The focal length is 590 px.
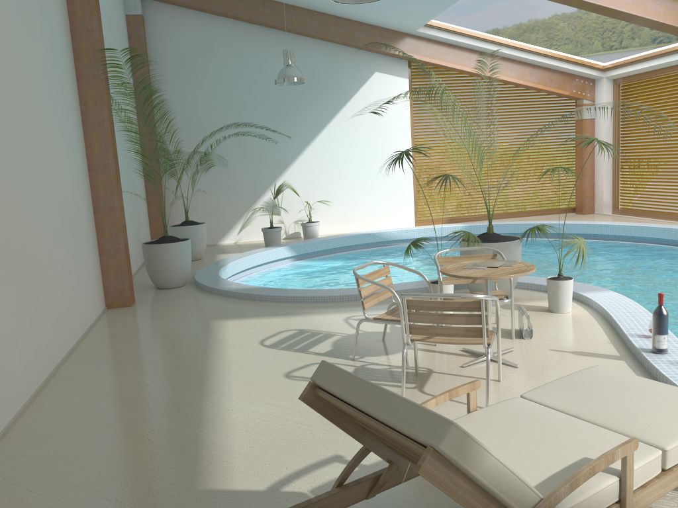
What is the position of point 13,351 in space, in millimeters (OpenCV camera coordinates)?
(-2247, 674, 4054)

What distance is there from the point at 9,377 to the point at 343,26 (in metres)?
10.1

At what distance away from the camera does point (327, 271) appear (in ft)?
33.0

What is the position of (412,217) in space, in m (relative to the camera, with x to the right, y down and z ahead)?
(1.65, -0.81, 13.25)

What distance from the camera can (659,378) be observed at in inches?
153

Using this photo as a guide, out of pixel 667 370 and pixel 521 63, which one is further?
pixel 521 63

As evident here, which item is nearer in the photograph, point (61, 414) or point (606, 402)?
point (606, 402)

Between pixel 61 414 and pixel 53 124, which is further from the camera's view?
pixel 53 124

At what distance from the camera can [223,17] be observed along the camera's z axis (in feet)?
39.0

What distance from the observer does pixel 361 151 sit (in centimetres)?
1281

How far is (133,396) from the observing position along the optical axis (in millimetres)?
4240

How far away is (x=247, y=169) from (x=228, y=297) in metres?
5.64

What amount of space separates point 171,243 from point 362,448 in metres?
6.10

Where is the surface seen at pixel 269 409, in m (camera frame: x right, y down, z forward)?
(-0.46, 1.02, 3.86)

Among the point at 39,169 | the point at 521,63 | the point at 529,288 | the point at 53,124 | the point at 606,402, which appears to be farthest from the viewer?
the point at 521,63

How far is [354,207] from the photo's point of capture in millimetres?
12955

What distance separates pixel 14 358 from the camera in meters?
4.07

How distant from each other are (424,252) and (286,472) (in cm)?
866

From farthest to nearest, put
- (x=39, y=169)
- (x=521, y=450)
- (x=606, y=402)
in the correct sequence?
(x=39, y=169), (x=606, y=402), (x=521, y=450)

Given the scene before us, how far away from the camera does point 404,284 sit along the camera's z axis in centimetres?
706

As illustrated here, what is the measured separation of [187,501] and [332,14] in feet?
36.0

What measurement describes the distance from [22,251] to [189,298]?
121 inches

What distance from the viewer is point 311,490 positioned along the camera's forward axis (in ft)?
9.42
